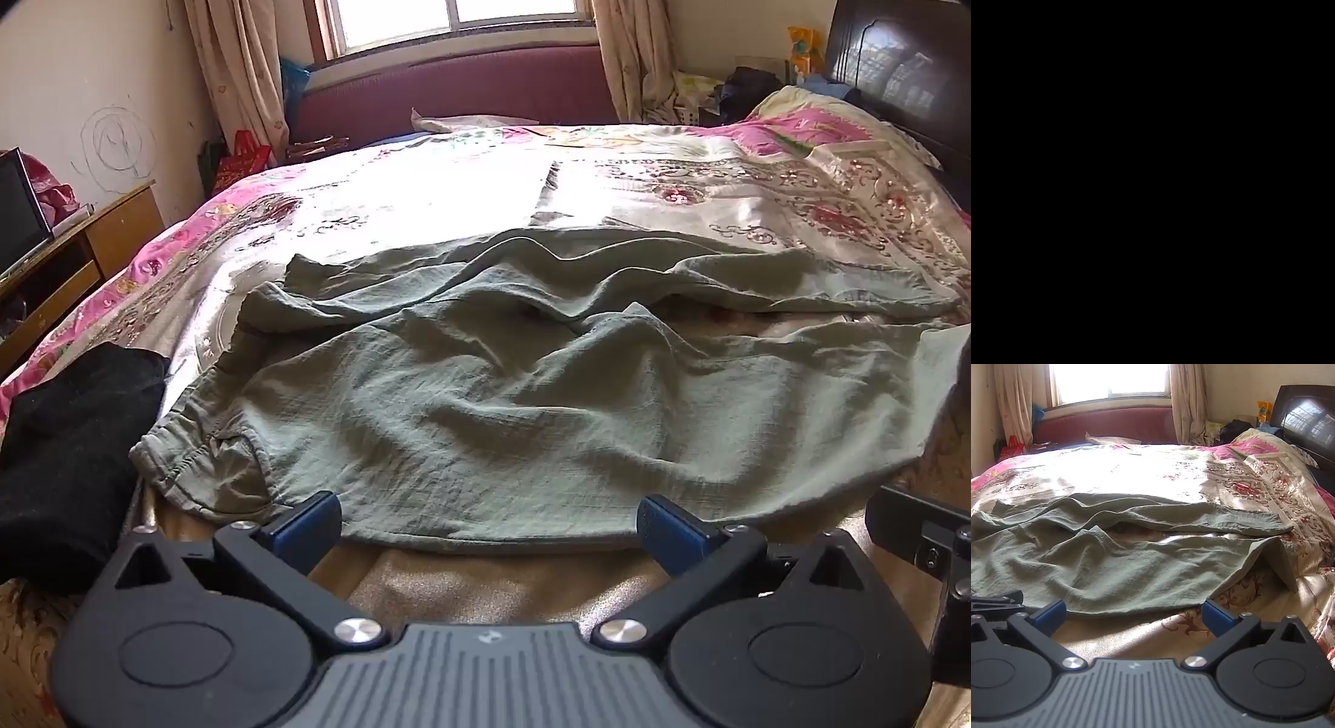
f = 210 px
Query: Which is nearer to us in this shot, the spot at pixel (x=1295, y=455) or the spot at pixel (x=1014, y=585)?
Result: the spot at pixel (x=1014, y=585)
Query: depth check: the spot at pixel (x=1270, y=425) beyond the spot at pixel (x=1200, y=631)? Reply YES or NO.
Result: YES
Query: I need to know if the spot at pixel (x=1284, y=558) is closer than 100 mm to the camera. Reply YES or NO.
Result: NO
Query: whats closer to the camera the spot at pixel (x=1285, y=443) or the spot at pixel (x=1247, y=587)
Result: the spot at pixel (x=1247, y=587)
Query: Determine the distance from the spot at pixel (x=1247, y=587) to the spot at pixel (x=1295, y=455). Measure in mm.
Result: 797 mm
Query: How much distance lies between the spot at pixel (x=1284, y=558) and the spot at pixel (x=1285, y=443), point to point? Measure in mm.
Result: 895 mm
